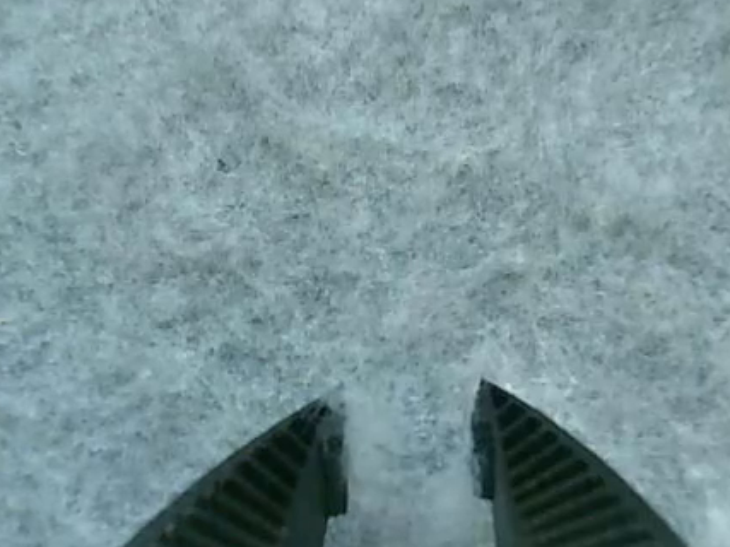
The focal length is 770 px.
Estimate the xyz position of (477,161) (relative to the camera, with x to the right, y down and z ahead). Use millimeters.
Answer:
(19, -19, 132)

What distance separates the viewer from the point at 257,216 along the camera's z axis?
5.30 inches

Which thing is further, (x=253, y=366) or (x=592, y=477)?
(x=253, y=366)

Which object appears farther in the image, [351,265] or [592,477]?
[351,265]

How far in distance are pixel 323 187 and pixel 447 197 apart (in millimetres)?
21

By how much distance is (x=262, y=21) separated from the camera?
0.139 meters

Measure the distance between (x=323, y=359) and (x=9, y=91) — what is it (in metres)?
0.074

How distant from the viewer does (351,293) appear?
0.431 feet

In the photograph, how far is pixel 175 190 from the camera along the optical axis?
0.137 m

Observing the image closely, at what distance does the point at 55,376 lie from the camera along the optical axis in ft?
0.440

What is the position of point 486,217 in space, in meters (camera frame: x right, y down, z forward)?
(0.021, -0.009, 0.131)

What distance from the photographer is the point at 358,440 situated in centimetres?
12.8

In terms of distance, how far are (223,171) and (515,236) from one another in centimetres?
5.2

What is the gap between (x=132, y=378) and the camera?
0.436 feet

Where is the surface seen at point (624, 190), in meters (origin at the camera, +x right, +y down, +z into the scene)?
(0.044, -0.014, 0.129)

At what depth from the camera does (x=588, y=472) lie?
0.107 metres

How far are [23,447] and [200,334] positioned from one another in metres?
0.036

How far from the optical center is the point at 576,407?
0.411 feet

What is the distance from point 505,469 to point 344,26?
0.264 feet

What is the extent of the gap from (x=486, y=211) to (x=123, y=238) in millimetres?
63

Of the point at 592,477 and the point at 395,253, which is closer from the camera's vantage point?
the point at 592,477
